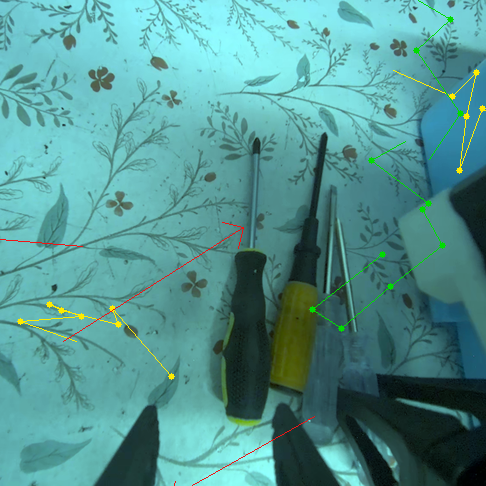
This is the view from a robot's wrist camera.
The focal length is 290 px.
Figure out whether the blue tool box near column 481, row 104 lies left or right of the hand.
right
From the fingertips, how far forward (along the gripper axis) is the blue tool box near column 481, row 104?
0.132 m
